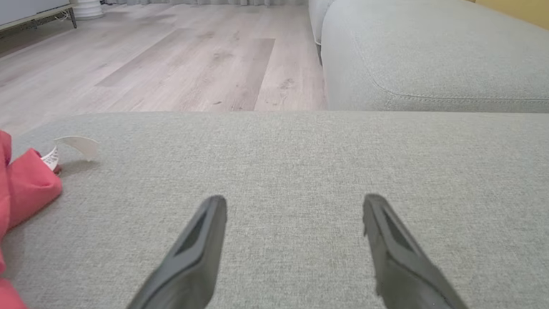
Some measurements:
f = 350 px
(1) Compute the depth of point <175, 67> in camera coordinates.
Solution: 178 centimetres
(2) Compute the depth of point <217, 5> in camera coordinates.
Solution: 345 centimetres
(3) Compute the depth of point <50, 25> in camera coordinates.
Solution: 277 centimetres
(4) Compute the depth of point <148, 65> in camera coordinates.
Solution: 182 centimetres
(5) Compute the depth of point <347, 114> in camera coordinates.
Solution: 38 centimetres
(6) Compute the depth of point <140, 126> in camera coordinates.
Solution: 37 centimetres
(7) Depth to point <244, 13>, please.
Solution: 304 centimetres
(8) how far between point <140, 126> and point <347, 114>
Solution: 22 centimetres
